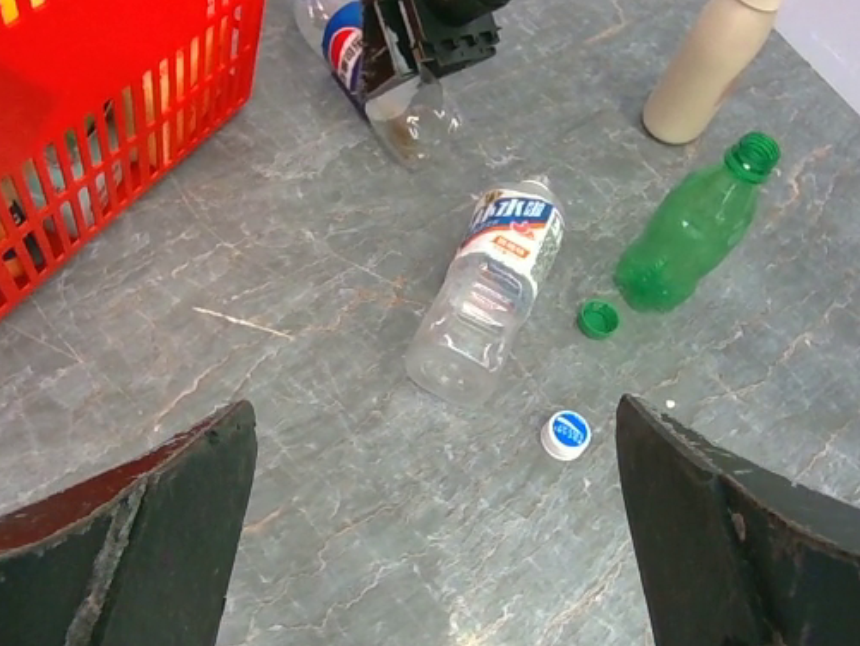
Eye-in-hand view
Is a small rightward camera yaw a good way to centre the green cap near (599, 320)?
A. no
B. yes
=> B
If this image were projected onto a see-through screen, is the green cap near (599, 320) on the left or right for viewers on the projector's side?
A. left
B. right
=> B
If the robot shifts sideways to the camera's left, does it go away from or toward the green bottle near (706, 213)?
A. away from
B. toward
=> A
